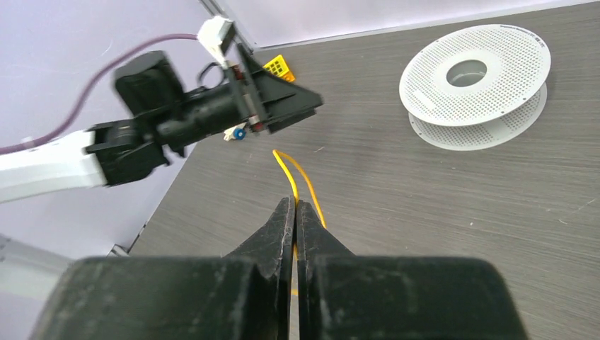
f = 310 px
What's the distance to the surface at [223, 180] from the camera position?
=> 0.728 m
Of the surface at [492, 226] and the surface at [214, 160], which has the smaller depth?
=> the surface at [492, 226]
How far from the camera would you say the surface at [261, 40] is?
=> 0.972 m
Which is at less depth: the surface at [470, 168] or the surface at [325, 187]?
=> the surface at [470, 168]
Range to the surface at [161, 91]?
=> 0.351 m
